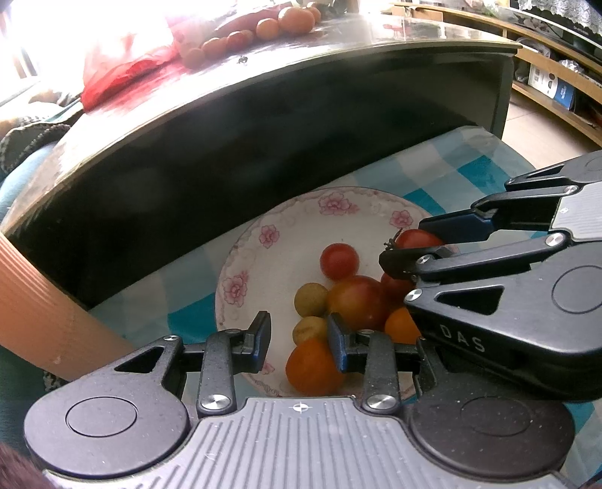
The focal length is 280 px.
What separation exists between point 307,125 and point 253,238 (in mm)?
106

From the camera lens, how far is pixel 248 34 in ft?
0.905

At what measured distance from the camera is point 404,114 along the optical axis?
0.252 meters

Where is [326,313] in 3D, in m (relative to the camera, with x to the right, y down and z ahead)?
(0.017, 0.040, 0.186)

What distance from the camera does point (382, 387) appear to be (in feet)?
0.214

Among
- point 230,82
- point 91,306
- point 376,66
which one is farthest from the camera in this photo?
point 91,306

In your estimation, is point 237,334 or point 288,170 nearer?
point 237,334

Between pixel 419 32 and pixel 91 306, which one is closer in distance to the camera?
pixel 419 32

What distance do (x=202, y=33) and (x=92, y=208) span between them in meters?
0.417

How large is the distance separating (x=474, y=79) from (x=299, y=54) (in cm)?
22.8

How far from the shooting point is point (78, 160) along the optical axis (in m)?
0.160

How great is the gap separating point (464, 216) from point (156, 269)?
0.275 metres

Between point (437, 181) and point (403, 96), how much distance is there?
96 mm

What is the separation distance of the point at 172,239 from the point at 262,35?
0.275m

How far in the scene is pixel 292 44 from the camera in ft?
0.740

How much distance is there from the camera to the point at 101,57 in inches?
14.14

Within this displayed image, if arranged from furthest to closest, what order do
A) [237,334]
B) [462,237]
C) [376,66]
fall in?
[376,66], [462,237], [237,334]

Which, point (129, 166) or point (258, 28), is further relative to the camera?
point (258, 28)

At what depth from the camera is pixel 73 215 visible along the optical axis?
17.4 centimetres

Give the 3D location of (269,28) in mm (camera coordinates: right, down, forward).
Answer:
(-38, -285, 269)

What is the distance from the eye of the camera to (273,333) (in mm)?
201

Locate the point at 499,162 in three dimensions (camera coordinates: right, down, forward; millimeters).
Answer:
(240, -110, 263)

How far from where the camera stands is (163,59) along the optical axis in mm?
437
